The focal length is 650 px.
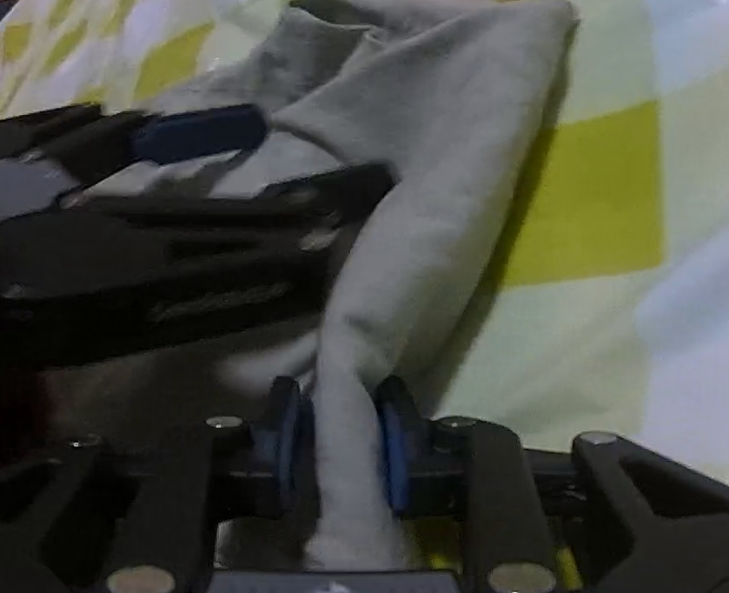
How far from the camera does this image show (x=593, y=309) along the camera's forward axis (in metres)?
0.125

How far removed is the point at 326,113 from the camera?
192 millimetres

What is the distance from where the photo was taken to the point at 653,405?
0.108 meters

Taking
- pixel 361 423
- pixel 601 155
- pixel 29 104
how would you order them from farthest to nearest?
pixel 29 104, pixel 601 155, pixel 361 423

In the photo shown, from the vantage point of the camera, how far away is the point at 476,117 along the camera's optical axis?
149mm

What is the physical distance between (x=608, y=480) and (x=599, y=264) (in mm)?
64

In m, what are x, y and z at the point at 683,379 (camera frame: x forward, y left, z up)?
(0.106, -0.058, -0.016)

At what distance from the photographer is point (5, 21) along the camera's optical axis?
67.5 centimetres

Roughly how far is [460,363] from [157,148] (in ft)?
0.453

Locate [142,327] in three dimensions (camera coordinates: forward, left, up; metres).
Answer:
(0.133, 0.048, -0.007)

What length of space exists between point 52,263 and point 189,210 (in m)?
0.036

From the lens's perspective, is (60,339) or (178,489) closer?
(178,489)

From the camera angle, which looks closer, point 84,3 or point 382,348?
point 382,348

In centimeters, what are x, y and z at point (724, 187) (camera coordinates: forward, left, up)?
(11.9, -7.5, 2.1)

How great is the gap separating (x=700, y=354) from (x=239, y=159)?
0.579ft

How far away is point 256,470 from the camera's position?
88 mm

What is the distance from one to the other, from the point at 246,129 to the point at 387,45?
66 millimetres

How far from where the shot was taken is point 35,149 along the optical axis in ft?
0.584

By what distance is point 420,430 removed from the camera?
4.10 inches

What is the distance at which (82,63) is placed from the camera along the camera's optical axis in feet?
1.423

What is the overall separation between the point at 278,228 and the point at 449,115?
52mm

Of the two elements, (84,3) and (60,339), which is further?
(84,3)

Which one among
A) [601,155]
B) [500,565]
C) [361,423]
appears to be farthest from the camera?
[601,155]
